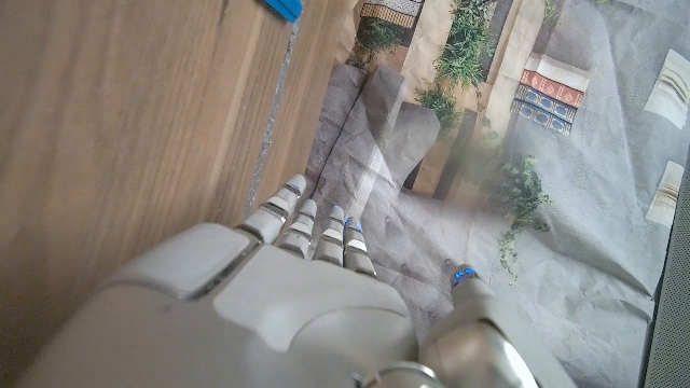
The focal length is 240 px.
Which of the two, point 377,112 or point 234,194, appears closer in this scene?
point 234,194

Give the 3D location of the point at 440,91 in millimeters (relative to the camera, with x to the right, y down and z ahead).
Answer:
(198, -224, 524)

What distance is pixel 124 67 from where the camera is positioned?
0.102 m

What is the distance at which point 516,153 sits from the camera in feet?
1.724

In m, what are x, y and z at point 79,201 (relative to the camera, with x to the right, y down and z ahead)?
(-0.109, -0.001, 0.098)

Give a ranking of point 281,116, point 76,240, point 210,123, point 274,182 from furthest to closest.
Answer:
1. point 274,182
2. point 281,116
3. point 210,123
4. point 76,240

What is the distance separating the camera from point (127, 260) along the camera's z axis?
128 millimetres

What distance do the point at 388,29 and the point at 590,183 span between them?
1.804 ft

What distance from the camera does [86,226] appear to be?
0.339 feet

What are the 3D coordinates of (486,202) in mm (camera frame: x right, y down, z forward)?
(309, -1, 541)

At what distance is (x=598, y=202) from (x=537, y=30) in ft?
1.244

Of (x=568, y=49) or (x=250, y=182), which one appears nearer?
(x=250, y=182)

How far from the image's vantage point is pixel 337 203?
531 mm

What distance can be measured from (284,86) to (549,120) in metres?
0.578

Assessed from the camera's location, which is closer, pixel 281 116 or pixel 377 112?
pixel 281 116

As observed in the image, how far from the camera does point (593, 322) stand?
539mm

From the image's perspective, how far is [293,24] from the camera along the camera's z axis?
266mm

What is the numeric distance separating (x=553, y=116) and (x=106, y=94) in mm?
716

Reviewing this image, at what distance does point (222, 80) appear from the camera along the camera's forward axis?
0.554 ft

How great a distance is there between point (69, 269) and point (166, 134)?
0.070m

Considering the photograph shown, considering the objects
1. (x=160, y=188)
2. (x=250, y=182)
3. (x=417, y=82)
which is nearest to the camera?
(x=160, y=188)

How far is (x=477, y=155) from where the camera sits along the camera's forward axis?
52.0cm

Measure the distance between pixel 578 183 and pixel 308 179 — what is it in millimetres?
601
